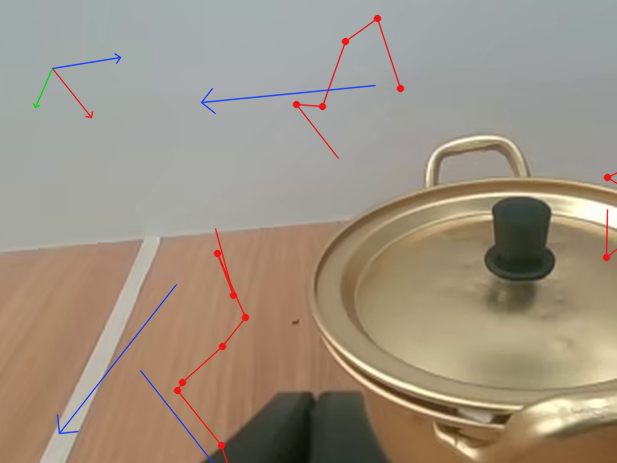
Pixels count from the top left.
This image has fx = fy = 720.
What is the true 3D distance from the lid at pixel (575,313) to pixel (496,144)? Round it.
13 cm
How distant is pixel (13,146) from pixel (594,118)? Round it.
38 cm
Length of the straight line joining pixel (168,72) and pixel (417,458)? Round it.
30 cm
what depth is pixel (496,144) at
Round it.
36 cm
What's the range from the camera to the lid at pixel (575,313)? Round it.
25 cm
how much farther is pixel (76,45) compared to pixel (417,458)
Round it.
20 cm
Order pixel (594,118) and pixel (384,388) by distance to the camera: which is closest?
pixel (384,388)
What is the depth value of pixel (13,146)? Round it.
50 cm
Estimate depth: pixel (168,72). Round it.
47 cm
